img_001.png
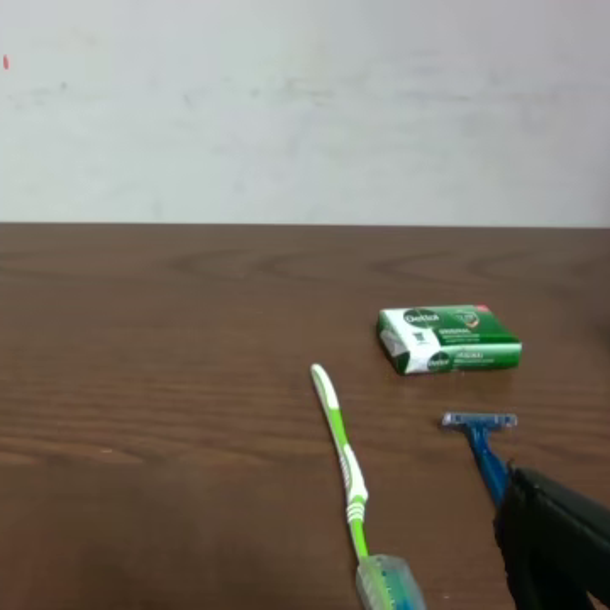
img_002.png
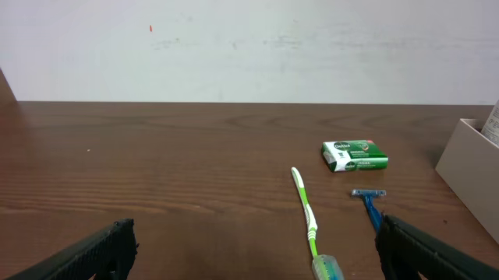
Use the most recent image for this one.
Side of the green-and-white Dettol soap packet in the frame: right.
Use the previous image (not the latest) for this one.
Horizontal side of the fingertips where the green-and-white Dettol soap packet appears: right
